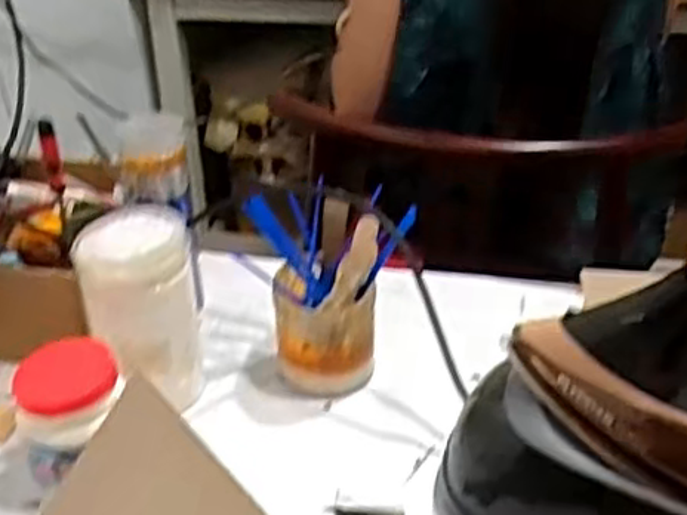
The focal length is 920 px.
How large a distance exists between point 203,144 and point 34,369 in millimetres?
1375

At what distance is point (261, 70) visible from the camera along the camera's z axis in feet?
6.263

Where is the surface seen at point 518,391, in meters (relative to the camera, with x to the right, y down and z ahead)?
(0.116, 0.089, 0.613)

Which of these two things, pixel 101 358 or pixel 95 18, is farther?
pixel 95 18

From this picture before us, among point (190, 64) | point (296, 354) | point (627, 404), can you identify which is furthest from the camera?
point (190, 64)

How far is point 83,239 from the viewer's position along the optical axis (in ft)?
2.239

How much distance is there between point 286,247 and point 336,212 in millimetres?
51

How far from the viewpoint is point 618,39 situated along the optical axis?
3.852ft

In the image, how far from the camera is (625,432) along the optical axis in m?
0.576

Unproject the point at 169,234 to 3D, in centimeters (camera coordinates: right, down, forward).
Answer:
(-12.7, -1.7, 67.4)

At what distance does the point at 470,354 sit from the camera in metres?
0.830

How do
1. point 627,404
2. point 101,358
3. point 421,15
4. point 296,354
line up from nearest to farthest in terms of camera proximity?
point 627,404
point 101,358
point 296,354
point 421,15

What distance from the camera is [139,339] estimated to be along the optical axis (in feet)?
2.243

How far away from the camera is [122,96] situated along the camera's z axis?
67.49 inches

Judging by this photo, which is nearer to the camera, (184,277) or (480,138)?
(184,277)

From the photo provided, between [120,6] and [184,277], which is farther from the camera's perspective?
[120,6]

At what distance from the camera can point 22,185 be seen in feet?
2.922

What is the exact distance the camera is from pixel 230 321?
831 millimetres

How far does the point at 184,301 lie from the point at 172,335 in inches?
1.07

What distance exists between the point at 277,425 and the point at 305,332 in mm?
77

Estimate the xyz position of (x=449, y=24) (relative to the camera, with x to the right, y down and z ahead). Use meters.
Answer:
(0.132, -0.291, 1.157)

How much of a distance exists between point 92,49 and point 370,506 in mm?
1158

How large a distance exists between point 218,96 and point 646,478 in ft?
4.958
